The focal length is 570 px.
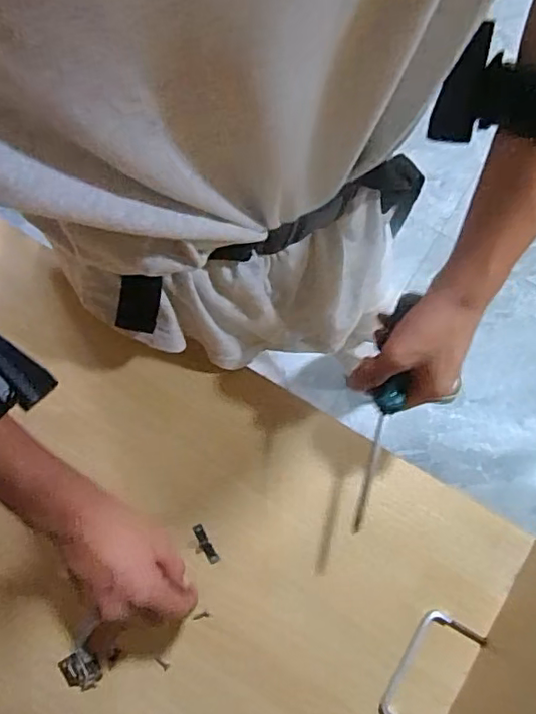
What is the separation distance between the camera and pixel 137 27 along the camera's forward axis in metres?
0.20

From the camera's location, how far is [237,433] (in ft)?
1.79

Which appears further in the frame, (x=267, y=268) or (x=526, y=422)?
(x=526, y=422)

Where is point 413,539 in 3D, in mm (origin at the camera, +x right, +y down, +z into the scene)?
(134, 168, 521)

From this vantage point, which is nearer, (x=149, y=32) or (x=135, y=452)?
(x=149, y=32)

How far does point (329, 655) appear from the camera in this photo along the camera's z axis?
0.49 metres

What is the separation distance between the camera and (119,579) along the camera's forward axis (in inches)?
15.50

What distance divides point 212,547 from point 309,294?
249 mm

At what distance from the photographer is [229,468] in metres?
0.54

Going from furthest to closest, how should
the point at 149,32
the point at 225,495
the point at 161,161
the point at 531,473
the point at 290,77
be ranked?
the point at 531,473, the point at 225,495, the point at 161,161, the point at 290,77, the point at 149,32

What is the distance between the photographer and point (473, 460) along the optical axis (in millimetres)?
1242

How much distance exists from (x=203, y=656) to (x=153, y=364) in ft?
0.89

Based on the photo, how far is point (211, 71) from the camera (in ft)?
0.77

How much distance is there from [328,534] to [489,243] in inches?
11.49

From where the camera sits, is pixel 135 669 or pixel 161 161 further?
pixel 135 669

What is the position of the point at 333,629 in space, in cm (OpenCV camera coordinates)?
(5.8, 24.3, 49.9)

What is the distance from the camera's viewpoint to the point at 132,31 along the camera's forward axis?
0.671 ft

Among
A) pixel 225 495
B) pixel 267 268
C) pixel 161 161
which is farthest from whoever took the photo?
pixel 225 495

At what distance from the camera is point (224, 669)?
0.49m

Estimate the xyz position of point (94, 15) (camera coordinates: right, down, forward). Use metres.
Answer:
(-0.058, -0.113, 0.194)

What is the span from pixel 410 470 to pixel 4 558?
0.38 m

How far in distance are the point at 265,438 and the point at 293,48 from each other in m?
0.37

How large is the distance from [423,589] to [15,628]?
366 millimetres
